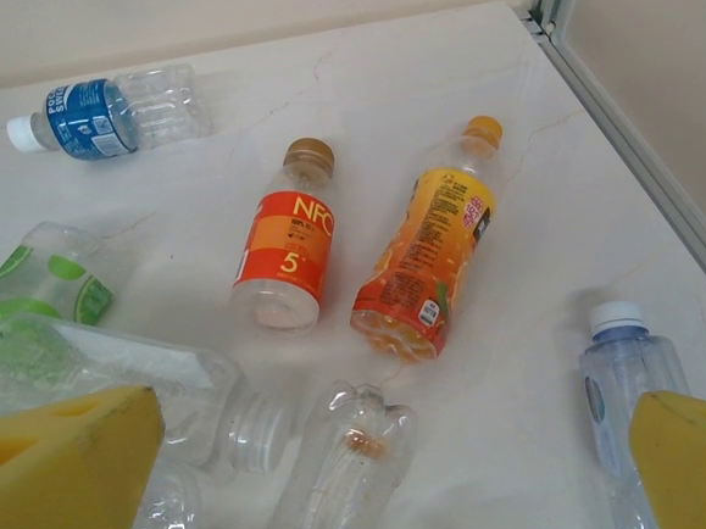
- Compared with the yellow-orange bottle located at (402, 310), which side is the orange-label bottle located at (290, 235) on in the image, left or right?
- left
- left or right: which way does the orange-label bottle located at (290, 235) go to reach the white-capped bottle located at (95, 120)?
- left
- Up or down in the image: which way must the orange-label bottle located at (290, 235) move to reach the white-capped bottle located at (95, 120)?
- up
